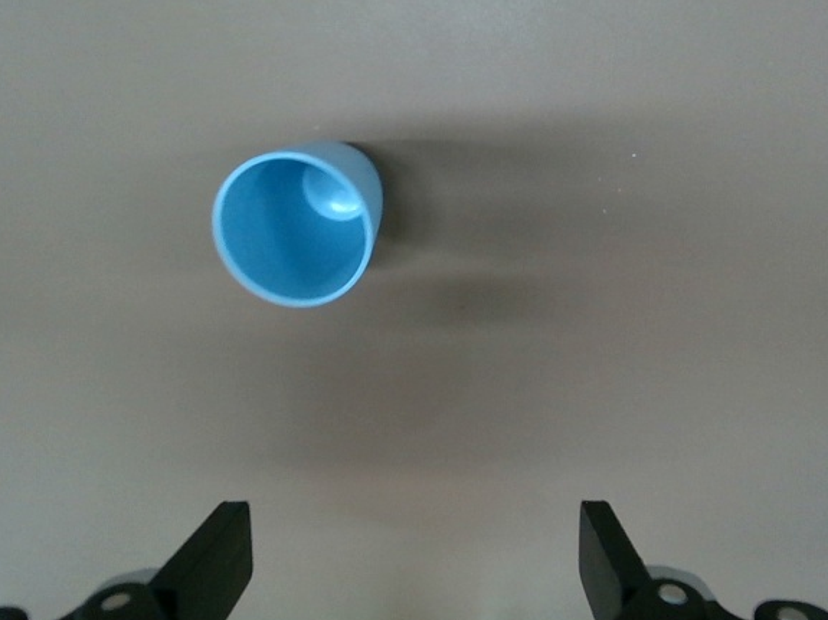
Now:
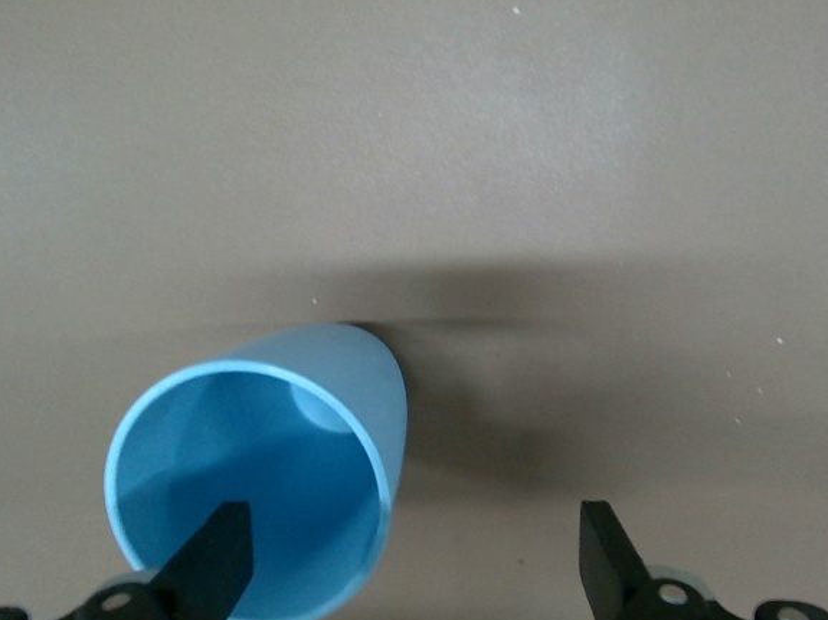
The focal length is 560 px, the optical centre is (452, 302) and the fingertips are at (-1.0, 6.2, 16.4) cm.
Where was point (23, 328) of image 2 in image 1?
[110, 148]
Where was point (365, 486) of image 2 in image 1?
[354, 248]
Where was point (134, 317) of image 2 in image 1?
[191, 139]
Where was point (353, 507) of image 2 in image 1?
[346, 256]
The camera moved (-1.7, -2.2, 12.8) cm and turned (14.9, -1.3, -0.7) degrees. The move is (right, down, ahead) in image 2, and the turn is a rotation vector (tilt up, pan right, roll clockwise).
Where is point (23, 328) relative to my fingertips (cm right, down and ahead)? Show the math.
Match in image 1: (110, 148)
Lens distortion: small
Corrected for the turn = (110, 148) rotated by (-14.9, 1.3, 0.7) degrees = (140, 295)
Parallax in x = 140 - 23 = 117 px
Pixels from centre = 140 - 452 = -312 px
Depth = (focal length * move right - pixels from centre * move ahead) / parallax = (560 * (-1.7) - (-312) * 12.8) / 117 = (-952 - (-3993.6)) / 117 = 3041.6 / 117 = 26.0 cm
Right of the camera ~ -20.2 cm
Down from the camera ~ 1.2 cm
Offset = (right, down, depth) - fingertips = (-20.2, 1.2, 26.0) - (-1.0, 6.2, 16.4) = (-19.2, -5.0, 9.6) cm
Between the fingers? no
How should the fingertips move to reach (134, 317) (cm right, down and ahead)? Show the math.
Match in image 1: (191, 139)
Lens distortion: small
Corrected for the turn = (191, 139) rotated by (-14.9, 1.3, 0.7) degrees = (217, 287)
Parallax in x = 217 - 134 = 83 px
Pixels from centre = 217 - 452 = -235 px
Depth = (focal length * move right - pixels from centre * move ahead) / parallax = (560 * (-1.7) - (-235) * 12.8) / 83 = (-952 - (-3008)) / 83 = 2056 / 83 = 24.8 cm
Right of the camera = (x - centre x) * depth / focal length = (134 - 452) * 24.8 / 560 = -14.1 cm
Down from the camera = (y - centre y) * depth / focal length = (317 - 302) * 24.8 / 560 = 0.7 cm
Offset = (right, down, depth) - fingertips = (-14.1, 0.7, 24.8) - (-1.0, 6.2, 16.4) = (-13.1, -5.5, 8.4) cm
Between the fingers? no
